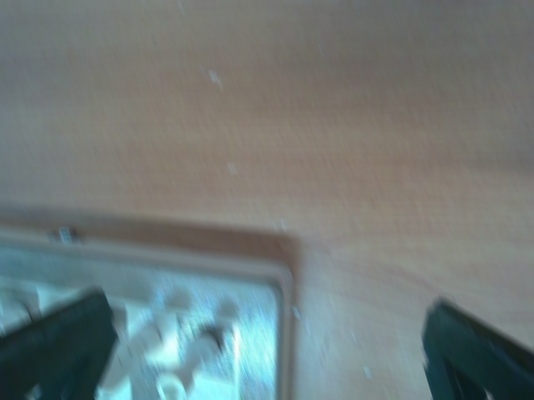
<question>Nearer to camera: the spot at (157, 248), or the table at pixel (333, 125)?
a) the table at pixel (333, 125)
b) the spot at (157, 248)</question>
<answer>a</answer>
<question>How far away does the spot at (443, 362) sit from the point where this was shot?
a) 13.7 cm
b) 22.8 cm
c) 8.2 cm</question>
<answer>c</answer>
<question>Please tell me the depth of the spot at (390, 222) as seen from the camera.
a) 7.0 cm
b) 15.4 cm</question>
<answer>b</answer>
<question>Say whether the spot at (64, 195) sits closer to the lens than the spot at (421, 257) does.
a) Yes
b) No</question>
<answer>b</answer>
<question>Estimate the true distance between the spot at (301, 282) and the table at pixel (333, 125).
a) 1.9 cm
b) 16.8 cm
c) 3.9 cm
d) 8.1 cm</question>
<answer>d</answer>
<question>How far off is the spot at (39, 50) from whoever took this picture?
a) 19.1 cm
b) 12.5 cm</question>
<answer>a</answer>
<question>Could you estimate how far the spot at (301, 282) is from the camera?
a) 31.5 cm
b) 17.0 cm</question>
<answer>b</answer>
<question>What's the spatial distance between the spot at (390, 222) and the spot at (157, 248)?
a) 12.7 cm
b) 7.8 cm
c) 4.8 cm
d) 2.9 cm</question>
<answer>a</answer>
